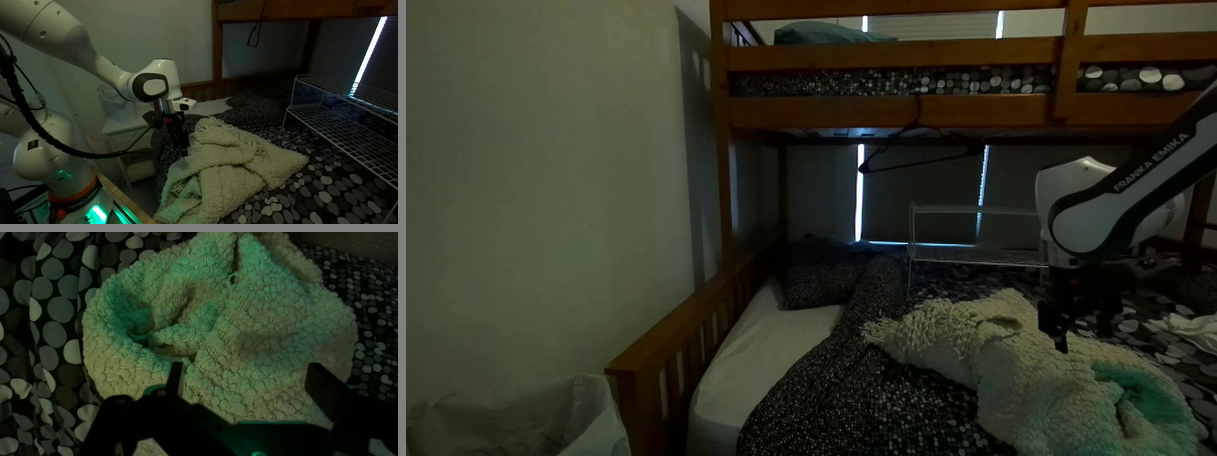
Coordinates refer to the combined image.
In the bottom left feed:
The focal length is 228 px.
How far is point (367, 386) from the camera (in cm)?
31.0
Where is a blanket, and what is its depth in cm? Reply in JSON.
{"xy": [248, 325], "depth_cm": 24.8}
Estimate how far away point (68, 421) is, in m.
0.436
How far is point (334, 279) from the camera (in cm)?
39.1
